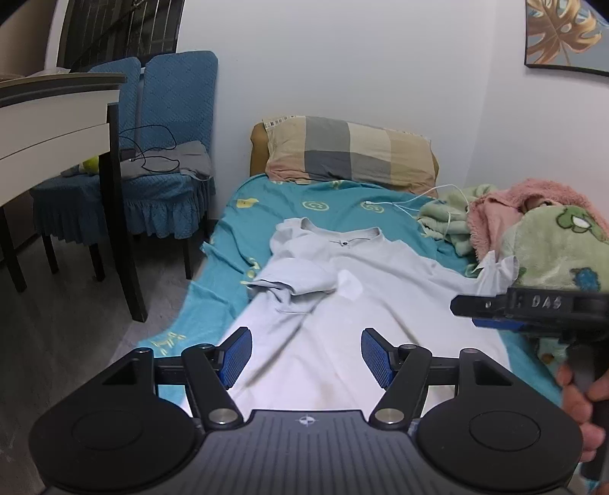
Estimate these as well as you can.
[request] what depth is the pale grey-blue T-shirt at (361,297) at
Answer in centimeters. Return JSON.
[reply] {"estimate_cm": 42.5}
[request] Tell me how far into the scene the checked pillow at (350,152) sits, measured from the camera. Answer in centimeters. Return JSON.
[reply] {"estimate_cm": 98.7}
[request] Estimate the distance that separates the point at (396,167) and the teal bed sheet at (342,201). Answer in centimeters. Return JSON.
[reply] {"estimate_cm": 35.6}
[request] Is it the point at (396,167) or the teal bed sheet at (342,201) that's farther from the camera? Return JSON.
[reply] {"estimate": "point at (396,167)"}
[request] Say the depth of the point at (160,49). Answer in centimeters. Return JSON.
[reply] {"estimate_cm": 93.5}
